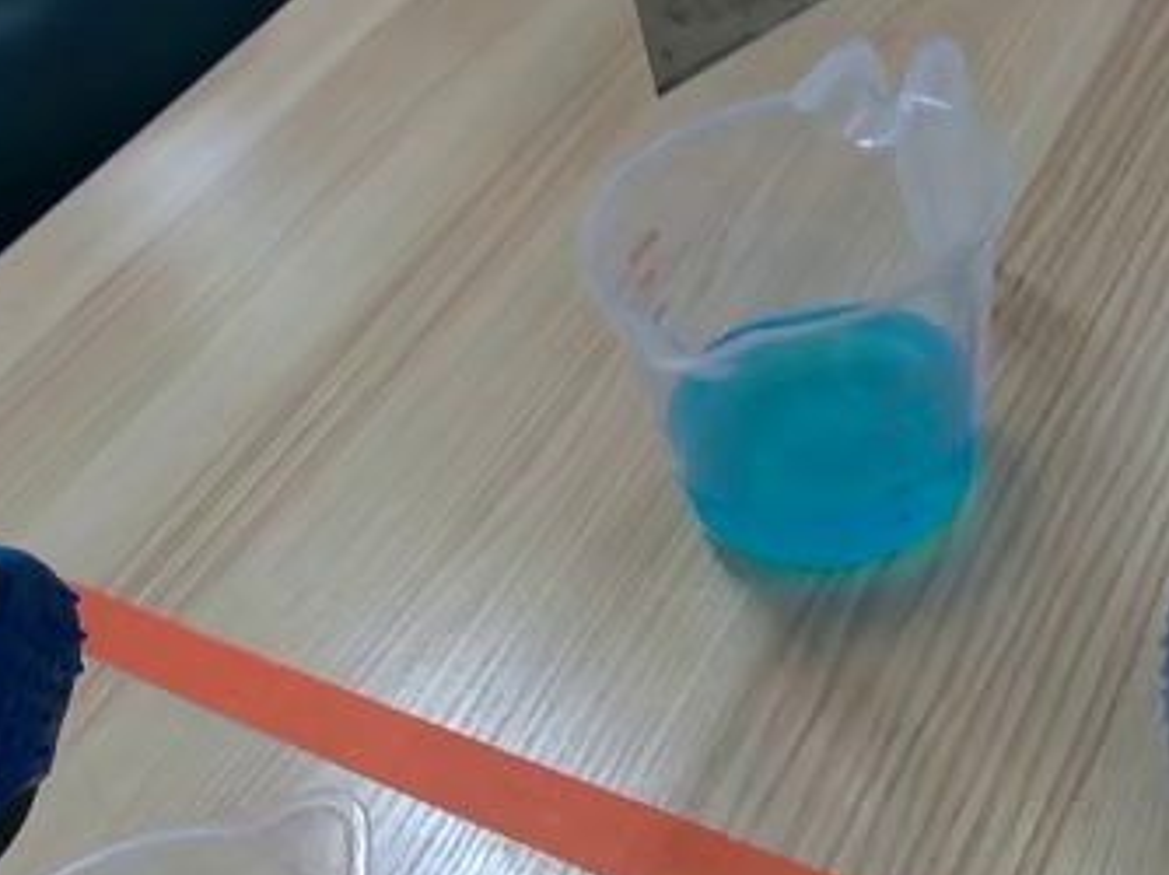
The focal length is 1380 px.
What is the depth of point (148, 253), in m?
0.544
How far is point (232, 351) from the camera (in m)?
0.480
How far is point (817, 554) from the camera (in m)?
0.327
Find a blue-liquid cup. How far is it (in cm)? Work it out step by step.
Pixel: (789, 257)
Edges: (744, 103), (940, 529)
Apparent size = sqrt((940 - 744)**2 + (529 - 103)**2) = 469 px
Real size ~ 11.2 cm
Distance from the camera = focal length * real size / apparent size = 1380 * 11.2 / 469 = 33.0 cm
